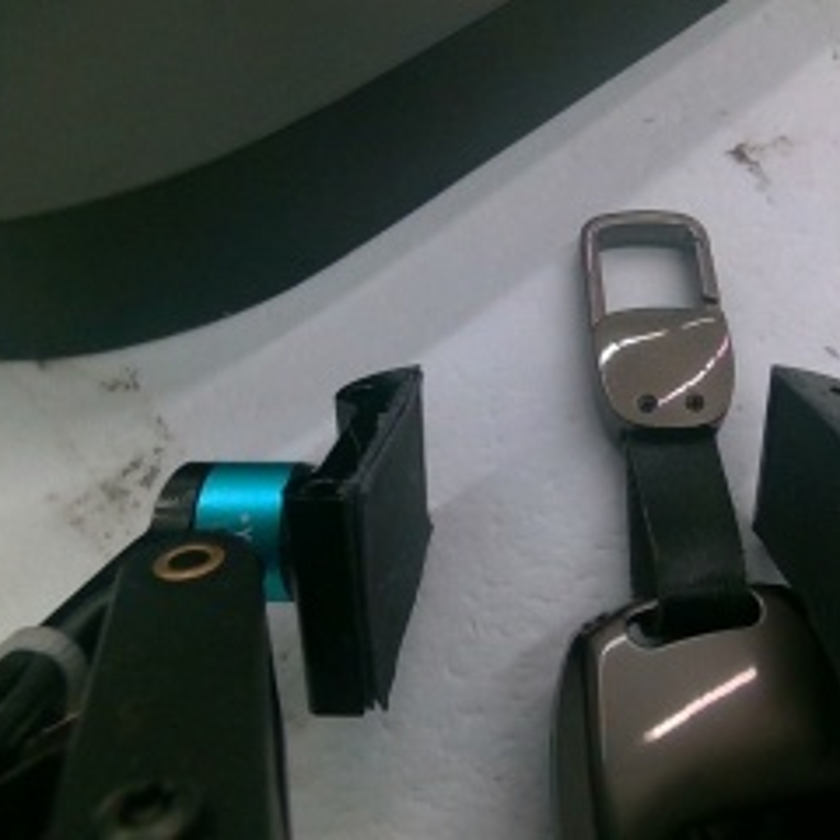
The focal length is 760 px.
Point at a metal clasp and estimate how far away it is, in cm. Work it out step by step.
Pixel: (666, 355)
Edges: (594, 328), (722, 312)
Size in pixels = √((722 - 594)² + (328 - 312)²) = 129 px
Physical size ≈ 2.0 cm
Distance from the camera = focal length · physical size / size in pixels = 760 · 2.0 / 129 = 11.8 cm
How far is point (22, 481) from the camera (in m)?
0.108
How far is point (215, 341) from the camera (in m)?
0.120
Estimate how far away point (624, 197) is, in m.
0.136
